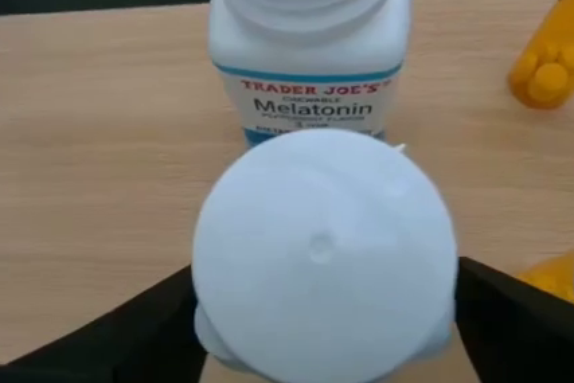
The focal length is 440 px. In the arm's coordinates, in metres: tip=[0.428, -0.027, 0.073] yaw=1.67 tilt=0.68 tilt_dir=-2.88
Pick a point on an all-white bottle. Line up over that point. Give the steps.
All-white bottle: pixel (320, 258)
Spot straight below the gripper: (332, 273)
Error right in the image ≈ 0.000 m
Error up in the image ≈ -0.005 m (measured in the arm's xy plane; from this camera angle, the point appears above the landing spot)
Image right, in the arm's axes = (cos(yaw), sin(yaw)) = (cos(1.67), sin(1.67)) = (-0.099, 0.995)
Image up, in the arm's axes = (-sin(yaw), cos(yaw)) = (-0.995, -0.099)
Move = error right × image right + error up × image up = 0.000 × (-0.099, 0.995) + (-0.005) × (-0.995, -0.099) = (0.005, 0.000) m
Goal = tip + move = (0.428, -0.027) + (0.005, 0.000) = (0.433, -0.027) m
Distance to move = √(0.005² + 0.000²) = 0.005 m
Lined up already (within 0.02 m)? 0.005 < 0.02, so yes
